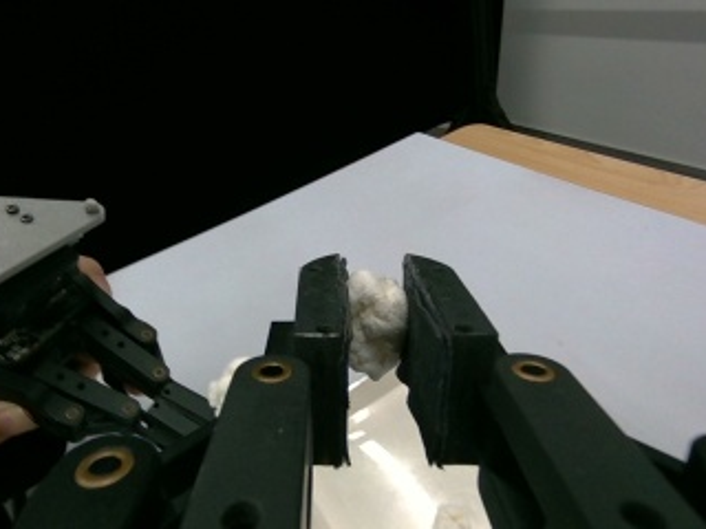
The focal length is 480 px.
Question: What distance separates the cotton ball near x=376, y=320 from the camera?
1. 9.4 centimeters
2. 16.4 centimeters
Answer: 1

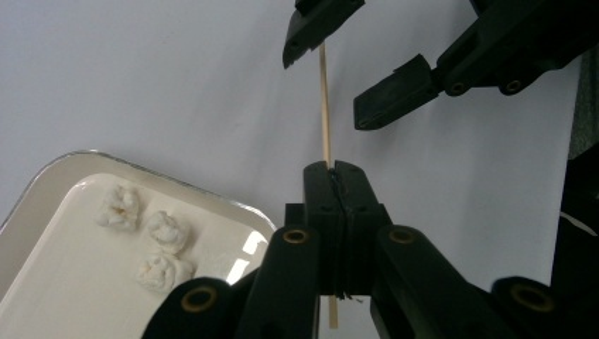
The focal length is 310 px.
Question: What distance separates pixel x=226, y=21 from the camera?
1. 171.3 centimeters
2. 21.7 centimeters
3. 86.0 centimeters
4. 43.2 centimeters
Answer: 2

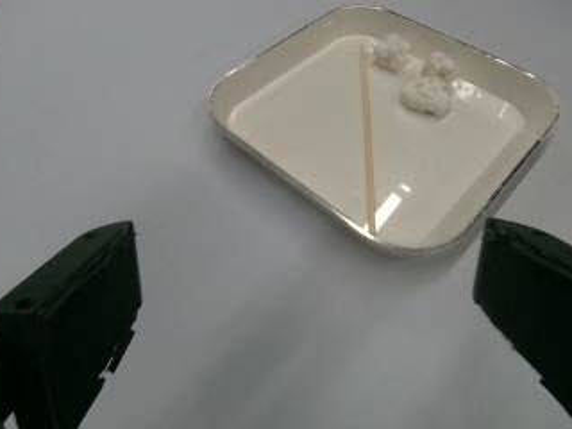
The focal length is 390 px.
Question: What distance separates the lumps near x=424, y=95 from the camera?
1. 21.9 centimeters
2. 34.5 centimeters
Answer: 1

